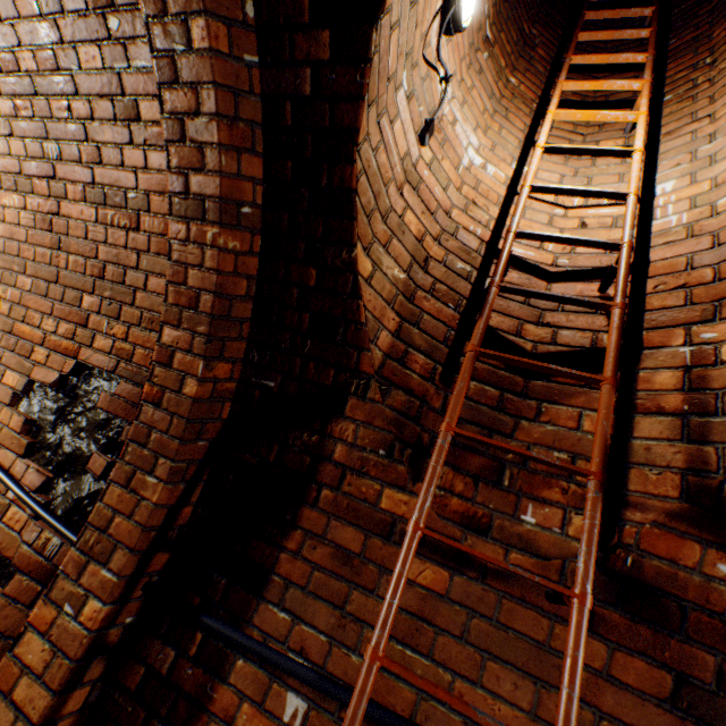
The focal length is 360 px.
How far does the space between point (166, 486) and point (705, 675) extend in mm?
1778

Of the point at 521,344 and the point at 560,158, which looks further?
the point at 560,158

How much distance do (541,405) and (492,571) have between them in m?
0.63

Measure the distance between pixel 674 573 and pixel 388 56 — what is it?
185 centimetres

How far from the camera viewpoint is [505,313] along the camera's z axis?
5.46 feet

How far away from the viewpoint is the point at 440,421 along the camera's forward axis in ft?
4.70

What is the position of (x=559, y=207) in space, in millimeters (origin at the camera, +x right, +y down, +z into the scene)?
(1074, -851, 1981)

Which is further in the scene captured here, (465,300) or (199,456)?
(465,300)

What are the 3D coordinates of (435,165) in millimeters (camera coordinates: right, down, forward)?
(347, -954, 1749)

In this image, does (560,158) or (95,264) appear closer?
(95,264)

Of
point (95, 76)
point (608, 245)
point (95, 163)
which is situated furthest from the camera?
point (95, 163)

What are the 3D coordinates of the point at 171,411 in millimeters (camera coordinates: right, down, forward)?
(-761, 192, 1445)

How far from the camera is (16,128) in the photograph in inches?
76.8

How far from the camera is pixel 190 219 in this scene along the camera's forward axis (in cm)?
137

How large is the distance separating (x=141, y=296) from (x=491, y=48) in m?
2.52

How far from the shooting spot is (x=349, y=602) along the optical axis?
1290 mm

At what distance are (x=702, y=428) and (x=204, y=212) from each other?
1808 mm

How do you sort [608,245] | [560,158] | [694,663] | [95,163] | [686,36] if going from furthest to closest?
[686,36] → [560,158] → [95,163] → [608,245] → [694,663]

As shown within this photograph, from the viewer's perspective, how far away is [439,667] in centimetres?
116

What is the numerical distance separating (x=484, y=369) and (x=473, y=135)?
1.37 meters

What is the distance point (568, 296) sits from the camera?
1.32 m

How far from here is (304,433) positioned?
1479 millimetres

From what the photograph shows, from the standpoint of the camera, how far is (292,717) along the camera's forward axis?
47.3 inches
